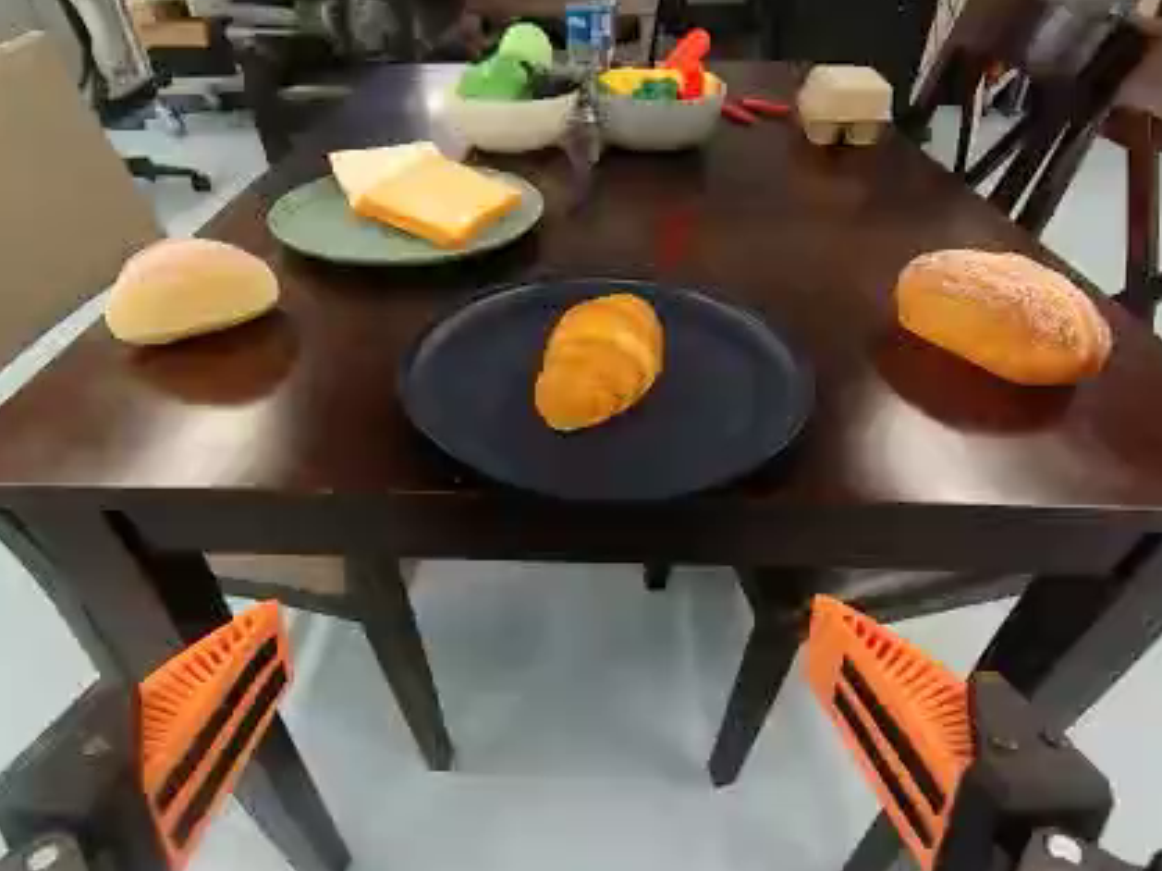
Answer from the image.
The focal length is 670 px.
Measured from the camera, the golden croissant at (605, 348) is 0.368 m away.
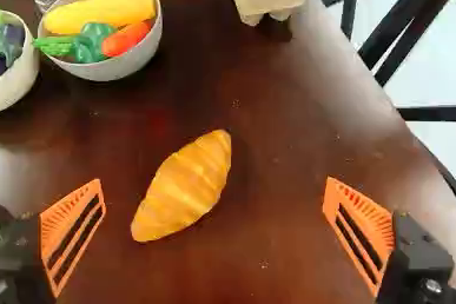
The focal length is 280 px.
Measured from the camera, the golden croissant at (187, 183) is 0.277 m away.
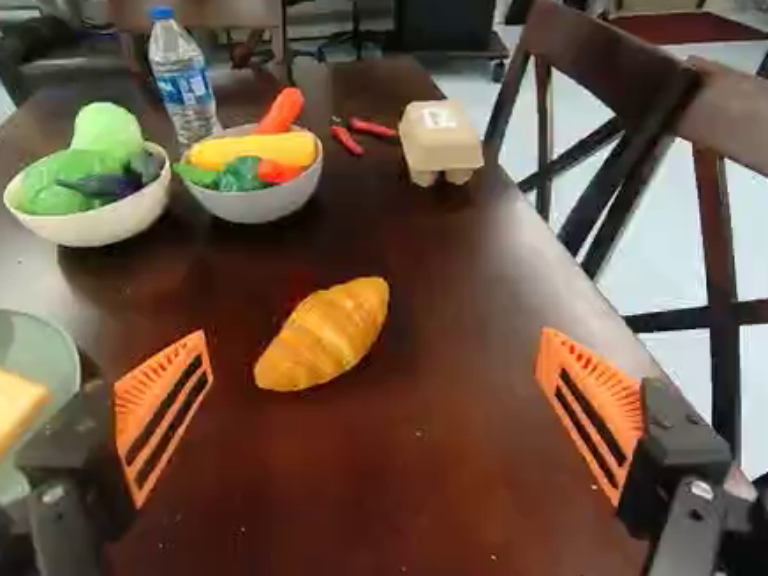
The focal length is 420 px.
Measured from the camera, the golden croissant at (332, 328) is 0.337 m away.
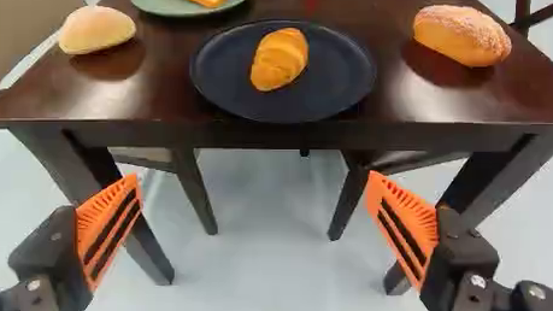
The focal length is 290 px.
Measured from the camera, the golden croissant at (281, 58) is 0.352 m away.
